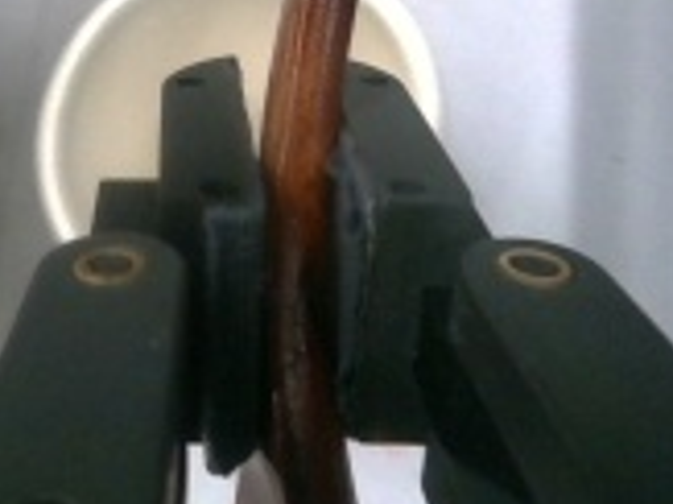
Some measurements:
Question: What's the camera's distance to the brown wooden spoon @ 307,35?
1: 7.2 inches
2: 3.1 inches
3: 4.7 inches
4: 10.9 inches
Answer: 2

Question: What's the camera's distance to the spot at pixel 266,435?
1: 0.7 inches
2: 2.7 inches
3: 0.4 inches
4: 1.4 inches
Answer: 2

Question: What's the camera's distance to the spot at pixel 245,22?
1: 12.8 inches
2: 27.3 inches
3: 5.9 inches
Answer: 3

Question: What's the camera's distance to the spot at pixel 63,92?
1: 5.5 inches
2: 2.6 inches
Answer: 1

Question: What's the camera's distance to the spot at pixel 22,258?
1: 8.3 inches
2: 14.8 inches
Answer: 1

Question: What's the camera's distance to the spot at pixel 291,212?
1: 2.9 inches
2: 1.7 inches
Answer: 1

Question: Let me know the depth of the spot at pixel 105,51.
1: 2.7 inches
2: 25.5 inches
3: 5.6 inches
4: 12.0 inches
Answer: 3

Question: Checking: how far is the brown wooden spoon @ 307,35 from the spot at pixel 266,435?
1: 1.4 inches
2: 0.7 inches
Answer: 1

